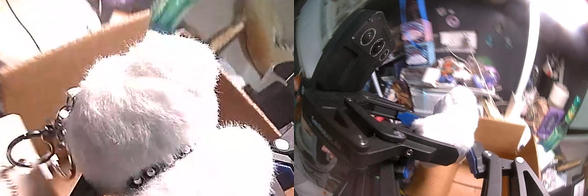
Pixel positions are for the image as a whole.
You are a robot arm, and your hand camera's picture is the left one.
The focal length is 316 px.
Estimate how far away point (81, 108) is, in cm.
9.4
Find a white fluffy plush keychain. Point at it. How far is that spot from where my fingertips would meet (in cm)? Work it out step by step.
Where the fingertips would meet: pixel (172, 183), depth ≈ 13.1 cm
White fluffy plush keychain: pixel (171, 142), depth ≈ 9.2 cm
Forward = object depth − fingertip depth = 9.2 − 13.1 = -3.9 cm
Right of the fingertips ≈ 0.0 cm
Down from the fingertips ≈ -2.3 cm
Distance = √(forward² + right² + down²) = √((-3.9)² + 0.0² + (-2.3)²) = 4.5 cm
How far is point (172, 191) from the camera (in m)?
0.089
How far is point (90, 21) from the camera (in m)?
0.433
